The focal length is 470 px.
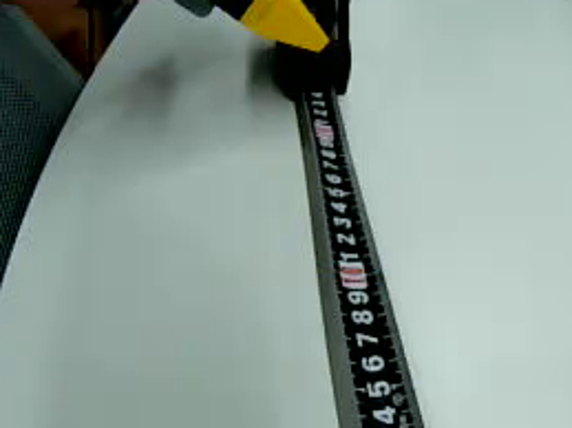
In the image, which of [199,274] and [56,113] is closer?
[199,274]

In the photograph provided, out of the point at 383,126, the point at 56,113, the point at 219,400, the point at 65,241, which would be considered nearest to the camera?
the point at 219,400

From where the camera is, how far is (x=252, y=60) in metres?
0.337

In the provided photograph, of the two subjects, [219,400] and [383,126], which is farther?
[383,126]

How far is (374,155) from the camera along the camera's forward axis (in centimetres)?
24.5

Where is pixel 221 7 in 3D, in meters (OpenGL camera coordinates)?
(-0.039, 0.111, -0.235)

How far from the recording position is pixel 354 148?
25.0 cm

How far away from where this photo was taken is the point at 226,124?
282mm

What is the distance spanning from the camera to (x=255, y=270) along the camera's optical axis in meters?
0.203

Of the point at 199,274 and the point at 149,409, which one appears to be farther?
the point at 199,274

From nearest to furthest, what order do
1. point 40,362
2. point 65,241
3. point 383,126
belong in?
1. point 40,362
2. point 65,241
3. point 383,126

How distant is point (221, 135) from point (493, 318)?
0.183 meters

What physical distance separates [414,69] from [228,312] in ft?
0.693

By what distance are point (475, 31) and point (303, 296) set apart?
0.918 ft

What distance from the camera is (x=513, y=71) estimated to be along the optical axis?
296mm

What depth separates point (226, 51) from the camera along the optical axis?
0.354 m

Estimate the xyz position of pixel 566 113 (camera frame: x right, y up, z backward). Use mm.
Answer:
(176, 72, -259)

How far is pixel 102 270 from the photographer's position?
217 millimetres

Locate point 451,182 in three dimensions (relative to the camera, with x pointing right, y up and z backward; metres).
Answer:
(0.082, 0.017, -0.225)

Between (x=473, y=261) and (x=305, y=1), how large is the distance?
0.180 metres

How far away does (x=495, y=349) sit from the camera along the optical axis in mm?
161

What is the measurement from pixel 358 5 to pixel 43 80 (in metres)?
0.278

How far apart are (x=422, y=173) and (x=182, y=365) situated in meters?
0.148
